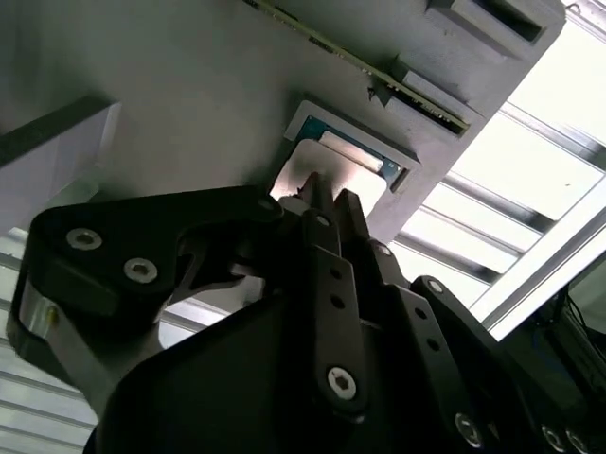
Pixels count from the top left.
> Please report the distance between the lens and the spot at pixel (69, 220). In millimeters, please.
76 mm.
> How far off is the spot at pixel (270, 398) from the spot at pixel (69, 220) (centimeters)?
5.3 cm.
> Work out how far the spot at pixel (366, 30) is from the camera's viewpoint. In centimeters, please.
14.2 cm.
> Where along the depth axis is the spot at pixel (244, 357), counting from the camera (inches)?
2.7 in.
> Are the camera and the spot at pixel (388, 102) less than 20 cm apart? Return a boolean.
True
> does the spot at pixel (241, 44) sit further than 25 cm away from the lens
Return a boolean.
False
